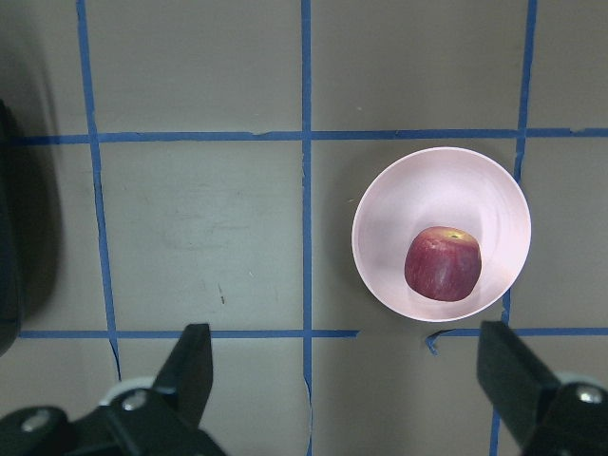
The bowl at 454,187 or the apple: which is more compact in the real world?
The apple.
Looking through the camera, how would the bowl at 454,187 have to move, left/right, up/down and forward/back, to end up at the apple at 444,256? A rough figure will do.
3 centimetres left, then 7 centimetres down, then 6 centimetres back.
